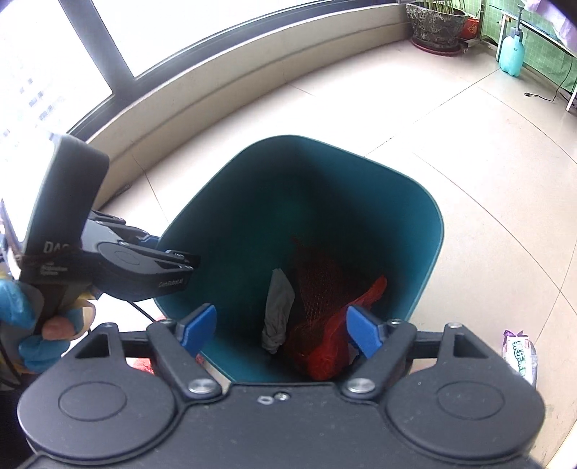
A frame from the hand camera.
(1) I want to know how far the spot at <273, 283> is from the spot at <262, 147>. Answer in cm. Leave out the unit.
Solution: 23.1
(2) Tell me the distance between the spot at <181, 142> and the spot at <442, 178>. Answer in cm. Leave out the unit.
Solution: 85.5
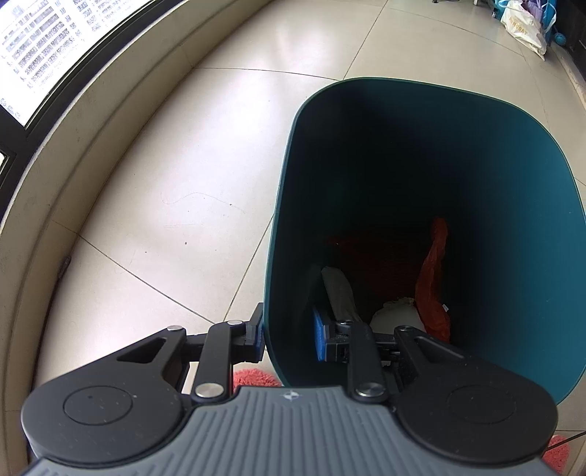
(3) I want to know how far the spot at <146, 31> is from the spot at <214, 253>. Answer in cm. Leave out the unit.
Solution: 68.0
(4) Tell me the distance between the spot at <360, 72> and the spot at <201, 156>. Answer in cm. Leave out the unit.
Solution: 44.4
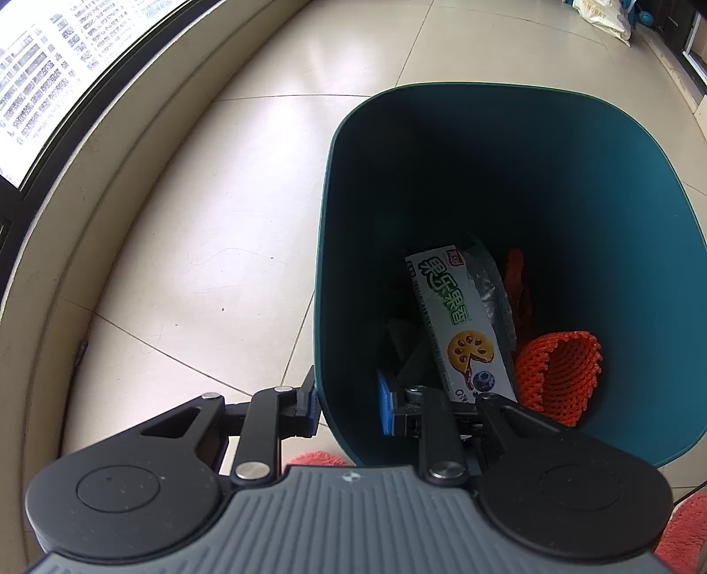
(5) I want to know how far the spot at <254, 287> is from the spot at <349, 78>. Answer in cm. Leave out the unit.
Solution: 51.4
(6) Tell me the distance between the spot at <416, 45> and the spot at <309, 244>. Answer in cm. Leave out the unit.
Solution: 60.4
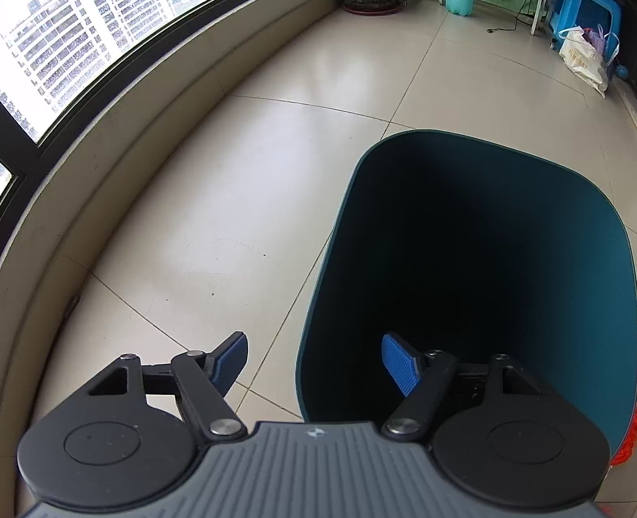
(7) I want to know how far the spot at <208, 122> is from the spot at <465, 91>. Answer in cm. Leave out the unit.
Solution: 70.7
(8) Tell me the distance between the spot at <258, 57> and the spot at <235, 255>. Answer in cm. Leave out the unit.
Solution: 72.1
